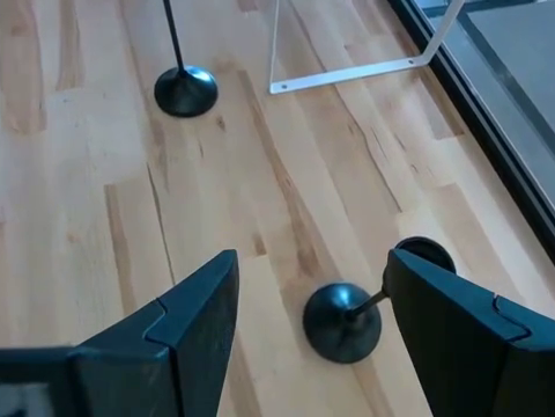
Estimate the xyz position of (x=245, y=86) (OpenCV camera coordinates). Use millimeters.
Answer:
(-36, -140, 433)

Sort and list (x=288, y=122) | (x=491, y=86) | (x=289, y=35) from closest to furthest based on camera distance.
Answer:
(x=288, y=122)
(x=289, y=35)
(x=491, y=86)

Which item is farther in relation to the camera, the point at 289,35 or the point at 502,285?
the point at 289,35

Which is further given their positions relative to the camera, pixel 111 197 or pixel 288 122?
pixel 288 122

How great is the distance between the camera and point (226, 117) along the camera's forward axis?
0.412 m

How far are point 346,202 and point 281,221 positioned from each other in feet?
0.230

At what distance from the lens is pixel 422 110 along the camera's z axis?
440 mm

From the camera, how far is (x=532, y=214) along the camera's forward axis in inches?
15.10

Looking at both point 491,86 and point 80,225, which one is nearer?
point 80,225

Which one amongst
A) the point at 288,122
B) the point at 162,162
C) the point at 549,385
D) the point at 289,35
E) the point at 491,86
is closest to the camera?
the point at 549,385

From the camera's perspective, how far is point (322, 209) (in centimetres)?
37.5

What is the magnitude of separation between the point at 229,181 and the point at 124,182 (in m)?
0.102

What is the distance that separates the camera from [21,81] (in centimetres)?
40.9

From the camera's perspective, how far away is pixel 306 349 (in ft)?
1.045

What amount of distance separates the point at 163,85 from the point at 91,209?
0.501ft

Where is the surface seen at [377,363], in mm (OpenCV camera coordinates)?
(85, 131, 318)

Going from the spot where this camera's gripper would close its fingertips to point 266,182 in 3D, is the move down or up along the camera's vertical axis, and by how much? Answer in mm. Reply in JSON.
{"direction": "up", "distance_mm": 44}

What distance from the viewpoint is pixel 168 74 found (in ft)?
1.360

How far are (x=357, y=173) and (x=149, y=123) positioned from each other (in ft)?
0.742

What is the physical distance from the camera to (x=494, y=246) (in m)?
0.373

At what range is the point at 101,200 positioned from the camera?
360mm

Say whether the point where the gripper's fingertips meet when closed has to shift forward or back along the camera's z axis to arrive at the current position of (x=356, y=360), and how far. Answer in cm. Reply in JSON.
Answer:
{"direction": "forward", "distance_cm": 20.2}

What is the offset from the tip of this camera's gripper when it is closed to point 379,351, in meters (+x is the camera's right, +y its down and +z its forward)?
(0.075, 0.105, 0.213)

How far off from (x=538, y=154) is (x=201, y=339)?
1.804 m

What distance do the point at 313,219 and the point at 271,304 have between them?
92mm

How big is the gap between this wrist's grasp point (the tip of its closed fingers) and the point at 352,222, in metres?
0.269

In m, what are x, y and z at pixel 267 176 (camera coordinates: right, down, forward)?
(-0.010, -0.033, 0.386)
